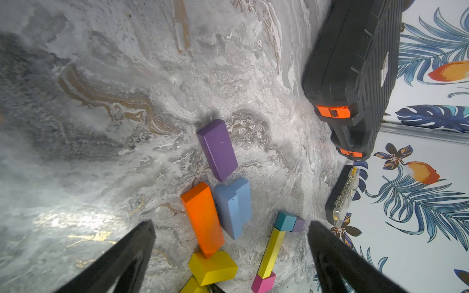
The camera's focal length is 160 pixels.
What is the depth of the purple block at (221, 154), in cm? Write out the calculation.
Actual span ≈ 6.0 cm
Edge pixels: (208, 124), (230, 174)
Apparent span = √((230 - 208)² + (174 - 124)²) = 55 px
Depth = focal length · actual span / apparent span = 160 · 6.0 / 55 = 17.5 cm
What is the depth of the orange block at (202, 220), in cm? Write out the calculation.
Actual span ≈ 3.1 cm
Edge pixels: (191, 225), (217, 215)
Apparent span = √((217 - 191)² + (225 - 215)²) = 28 px
Depth = focal length · actual span / apparent span = 160 · 3.1 / 28 = 17.7 cm
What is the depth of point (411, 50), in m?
0.426
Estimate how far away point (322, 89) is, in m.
0.249
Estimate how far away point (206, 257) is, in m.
0.197
